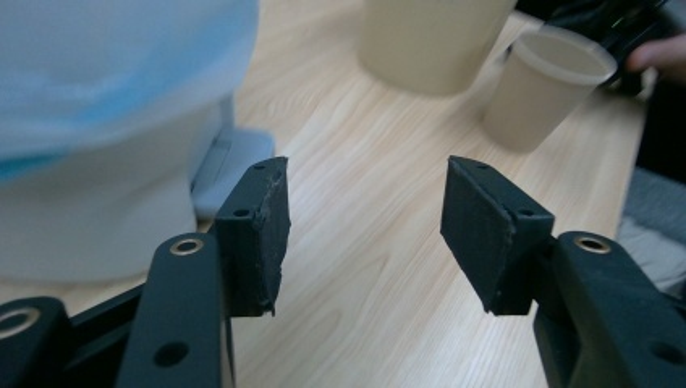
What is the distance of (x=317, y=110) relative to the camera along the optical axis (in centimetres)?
31.1

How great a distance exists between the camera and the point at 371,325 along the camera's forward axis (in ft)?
0.651

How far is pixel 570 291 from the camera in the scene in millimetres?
66

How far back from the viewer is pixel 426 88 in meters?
0.341

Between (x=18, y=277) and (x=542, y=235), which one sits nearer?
(x=542, y=235)

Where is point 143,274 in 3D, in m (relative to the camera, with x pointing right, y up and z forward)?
(-0.114, -0.045, 0.199)

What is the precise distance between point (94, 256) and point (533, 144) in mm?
328

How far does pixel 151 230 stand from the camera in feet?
0.600

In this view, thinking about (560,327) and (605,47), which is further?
(605,47)

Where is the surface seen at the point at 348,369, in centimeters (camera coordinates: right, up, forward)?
(0.3, -9.2, 18.3)

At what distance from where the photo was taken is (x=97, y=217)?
0.530 feet

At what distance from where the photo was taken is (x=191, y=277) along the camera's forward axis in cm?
6.7

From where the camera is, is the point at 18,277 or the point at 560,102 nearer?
the point at 18,277

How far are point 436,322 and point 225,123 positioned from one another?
0.186 metres

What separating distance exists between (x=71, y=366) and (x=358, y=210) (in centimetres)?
19.7

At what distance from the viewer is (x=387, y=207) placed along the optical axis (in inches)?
9.99

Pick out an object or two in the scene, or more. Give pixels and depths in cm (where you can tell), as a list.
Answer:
- cup [546, 89]: 25.9 cm
- cooker [104, 122]
